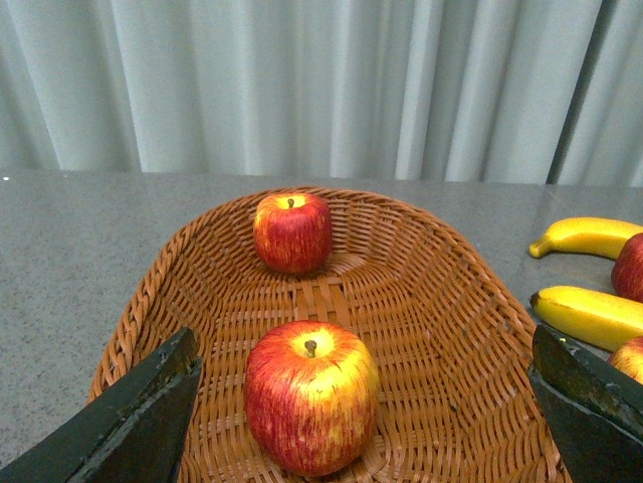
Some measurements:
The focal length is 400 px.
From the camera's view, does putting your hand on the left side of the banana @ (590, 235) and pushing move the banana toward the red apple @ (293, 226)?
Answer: no
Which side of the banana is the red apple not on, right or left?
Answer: right
